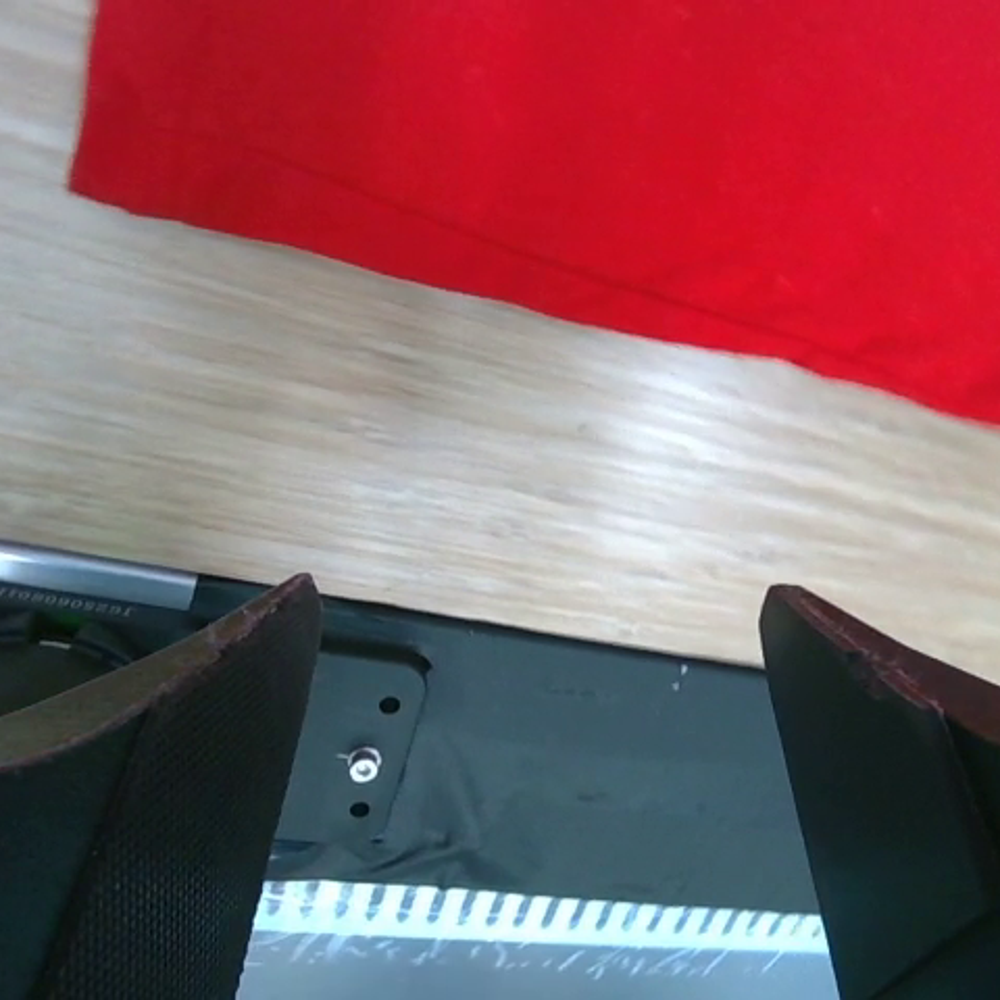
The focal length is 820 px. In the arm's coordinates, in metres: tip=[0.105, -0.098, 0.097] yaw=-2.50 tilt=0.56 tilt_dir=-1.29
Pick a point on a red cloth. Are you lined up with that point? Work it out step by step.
Red cloth: at (959, 207)
Going straight down, the gripper lands at: (479, 458)
Error right in the image: about 0.139 m
Error up in the image: about 0.069 m
Image right, in the arm's axes = (cos(yaw), sin(yaw)) = (cos(-2.50), sin(-2.50)) = (-0.801, -0.598)
Image up, in the arm's axes = (-sin(yaw), cos(yaw)) = (0.598, -0.801)
Move = error right * image right + error up * image up = 0.139 * (-0.801, -0.598) + 0.069 * (0.598, -0.801) = (-0.070, -0.138) m
Target = tip + move = (0.105, -0.098) + (-0.070, -0.138) = (0.035, -0.236) m
Distance to move = sqrt((-0.070)^2 + (-0.138)^2) = 0.155 m
Lined up (within 0.02 m)? 0.155 >= 0.02, so no
